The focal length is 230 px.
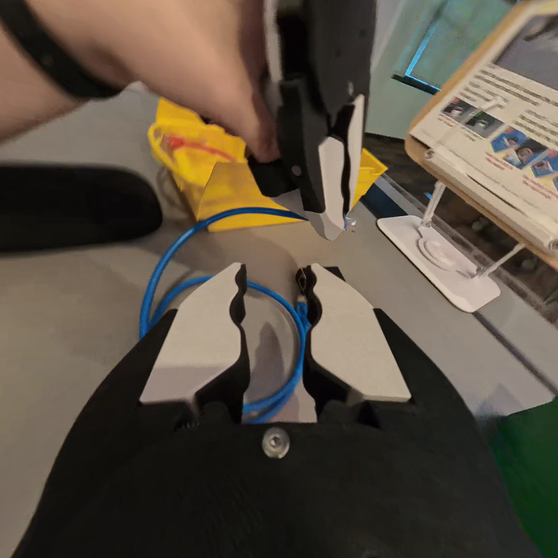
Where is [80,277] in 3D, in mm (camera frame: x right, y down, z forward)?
(-189, -2, 222)

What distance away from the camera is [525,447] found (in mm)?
196

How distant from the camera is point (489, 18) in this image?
130.86 inches

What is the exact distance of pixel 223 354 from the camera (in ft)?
0.245

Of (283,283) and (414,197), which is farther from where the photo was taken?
(414,197)

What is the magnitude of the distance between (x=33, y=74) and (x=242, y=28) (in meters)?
0.117

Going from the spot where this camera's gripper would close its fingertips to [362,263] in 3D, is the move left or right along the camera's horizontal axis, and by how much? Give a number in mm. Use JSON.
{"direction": "right", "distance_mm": 133}

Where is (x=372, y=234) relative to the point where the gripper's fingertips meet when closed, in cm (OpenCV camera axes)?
(17.5, -7.6, 28.9)

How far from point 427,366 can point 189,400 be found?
6.9cm

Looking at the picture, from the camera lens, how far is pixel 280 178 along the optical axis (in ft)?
0.471

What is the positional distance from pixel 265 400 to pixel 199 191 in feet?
0.764

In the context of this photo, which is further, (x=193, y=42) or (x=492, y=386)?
(x=492, y=386)

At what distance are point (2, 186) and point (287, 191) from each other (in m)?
0.296

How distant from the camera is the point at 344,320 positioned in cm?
8.8

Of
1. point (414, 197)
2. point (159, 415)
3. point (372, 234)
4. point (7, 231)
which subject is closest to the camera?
point (159, 415)

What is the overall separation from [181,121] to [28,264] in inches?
11.20

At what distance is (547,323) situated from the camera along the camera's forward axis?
1.385 ft

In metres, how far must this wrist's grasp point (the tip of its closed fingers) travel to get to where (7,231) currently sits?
0.252

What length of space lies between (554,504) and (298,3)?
272 millimetres

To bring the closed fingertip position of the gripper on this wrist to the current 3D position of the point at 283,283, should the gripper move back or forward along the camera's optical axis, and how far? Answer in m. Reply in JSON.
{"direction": "forward", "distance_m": 0.149}

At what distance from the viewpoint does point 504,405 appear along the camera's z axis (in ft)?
0.909

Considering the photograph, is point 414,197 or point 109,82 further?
point 414,197

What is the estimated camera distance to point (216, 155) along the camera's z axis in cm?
42.0

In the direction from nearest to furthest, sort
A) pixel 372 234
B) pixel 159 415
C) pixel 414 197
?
pixel 159 415 → pixel 372 234 → pixel 414 197

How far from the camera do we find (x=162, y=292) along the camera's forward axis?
23.8cm

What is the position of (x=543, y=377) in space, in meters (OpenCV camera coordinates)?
(0.370, 0.138, 0.328)

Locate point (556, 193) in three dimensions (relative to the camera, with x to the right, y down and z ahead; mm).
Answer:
(319, -98, 269)
